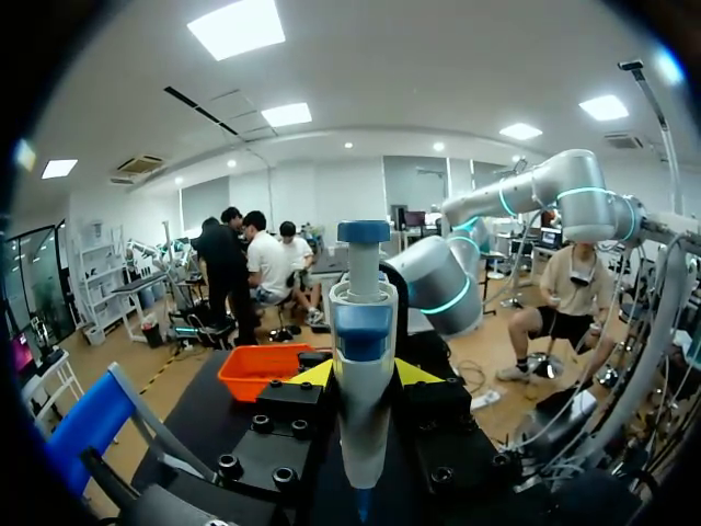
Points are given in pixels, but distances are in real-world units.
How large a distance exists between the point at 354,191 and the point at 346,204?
0.354 meters

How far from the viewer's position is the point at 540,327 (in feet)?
3.915

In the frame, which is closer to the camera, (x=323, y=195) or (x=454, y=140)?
(x=454, y=140)

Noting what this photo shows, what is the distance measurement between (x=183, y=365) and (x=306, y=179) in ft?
14.536

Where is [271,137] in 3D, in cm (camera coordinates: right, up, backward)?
(-147.3, 222.4, -311.7)

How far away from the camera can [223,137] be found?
2623 mm

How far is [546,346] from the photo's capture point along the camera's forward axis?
1634mm

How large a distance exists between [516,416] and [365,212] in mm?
4908

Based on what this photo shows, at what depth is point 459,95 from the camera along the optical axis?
2.020 metres

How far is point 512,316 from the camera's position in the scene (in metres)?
2.327

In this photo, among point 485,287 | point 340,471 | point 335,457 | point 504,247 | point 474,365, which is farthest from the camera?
point 504,247

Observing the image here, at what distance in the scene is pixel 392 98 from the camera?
7.363 feet

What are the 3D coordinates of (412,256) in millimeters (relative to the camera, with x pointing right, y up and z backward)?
(78, 26, -352)

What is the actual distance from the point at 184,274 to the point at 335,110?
2909 mm

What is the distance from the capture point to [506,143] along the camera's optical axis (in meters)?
3.431

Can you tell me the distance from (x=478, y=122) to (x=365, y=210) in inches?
124.91

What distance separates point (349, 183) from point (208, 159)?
311.1 cm

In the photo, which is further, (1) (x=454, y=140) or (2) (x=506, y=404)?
(1) (x=454, y=140)

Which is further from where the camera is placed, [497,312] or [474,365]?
[497,312]

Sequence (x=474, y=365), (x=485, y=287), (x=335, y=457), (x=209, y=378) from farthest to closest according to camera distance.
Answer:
1. (x=485, y=287)
2. (x=474, y=365)
3. (x=209, y=378)
4. (x=335, y=457)

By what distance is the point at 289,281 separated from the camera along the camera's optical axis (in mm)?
2206

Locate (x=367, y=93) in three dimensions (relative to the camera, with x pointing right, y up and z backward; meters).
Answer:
(0.071, 2.104, -2.119)

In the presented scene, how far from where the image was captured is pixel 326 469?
1.017 ft
